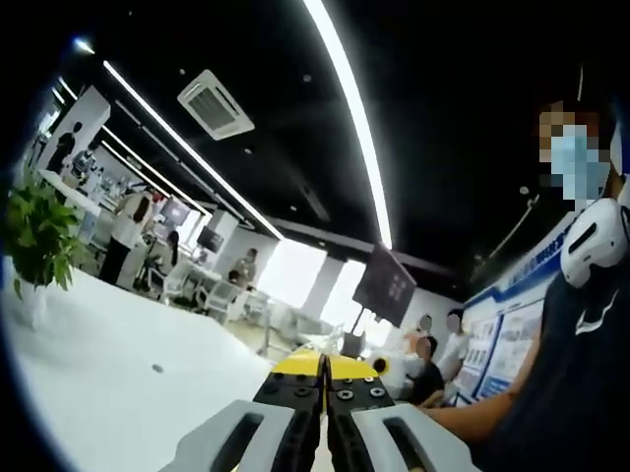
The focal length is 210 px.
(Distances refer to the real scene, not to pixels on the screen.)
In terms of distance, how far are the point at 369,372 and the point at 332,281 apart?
5077 millimetres

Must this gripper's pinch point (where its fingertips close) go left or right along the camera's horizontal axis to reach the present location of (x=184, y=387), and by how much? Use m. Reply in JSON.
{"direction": "left", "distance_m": 0.408}

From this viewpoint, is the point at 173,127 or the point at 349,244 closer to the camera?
the point at 173,127

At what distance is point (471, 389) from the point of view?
1.672 m

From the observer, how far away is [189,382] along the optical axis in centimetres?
45.7

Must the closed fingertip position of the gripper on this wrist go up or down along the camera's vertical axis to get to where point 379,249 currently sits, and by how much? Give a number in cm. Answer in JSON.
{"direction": "up", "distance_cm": 9.4}

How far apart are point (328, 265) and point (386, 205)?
3138 mm

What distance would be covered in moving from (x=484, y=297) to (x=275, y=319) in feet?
14.861

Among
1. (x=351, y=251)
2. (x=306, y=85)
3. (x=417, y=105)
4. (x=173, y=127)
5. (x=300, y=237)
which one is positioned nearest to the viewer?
(x=417, y=105)

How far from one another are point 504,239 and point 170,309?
362.8 centimetres

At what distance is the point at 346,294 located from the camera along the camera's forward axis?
4.917 m

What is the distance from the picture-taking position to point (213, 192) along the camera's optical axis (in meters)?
4.958

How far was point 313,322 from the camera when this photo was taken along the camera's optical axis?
464.4 centimetres

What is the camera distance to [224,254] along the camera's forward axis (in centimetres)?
609.2

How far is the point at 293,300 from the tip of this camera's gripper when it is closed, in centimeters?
512.0

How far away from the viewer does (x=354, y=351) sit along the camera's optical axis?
121.6 centimetres

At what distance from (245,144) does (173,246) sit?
5.717 ft

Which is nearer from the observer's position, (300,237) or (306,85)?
(306,85)

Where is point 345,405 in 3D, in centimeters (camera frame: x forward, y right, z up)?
(6.1, 0.7, -5.3)

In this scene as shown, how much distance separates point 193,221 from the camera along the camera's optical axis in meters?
5.619

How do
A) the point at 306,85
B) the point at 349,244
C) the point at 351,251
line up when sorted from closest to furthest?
the point at 306,85
the point at 349,244
the point at 351,251

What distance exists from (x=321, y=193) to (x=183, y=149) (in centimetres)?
329.2

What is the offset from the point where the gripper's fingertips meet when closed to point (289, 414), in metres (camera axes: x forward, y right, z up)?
(-0.072, -0.009, 0.001)

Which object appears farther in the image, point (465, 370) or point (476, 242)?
point (476, 242)

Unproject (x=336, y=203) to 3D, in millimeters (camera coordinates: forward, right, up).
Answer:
(3309, 168, 885)

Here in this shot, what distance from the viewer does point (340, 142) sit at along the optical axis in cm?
201.5

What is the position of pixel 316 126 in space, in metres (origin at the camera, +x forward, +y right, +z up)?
(1.879, -0.098, 1.380)
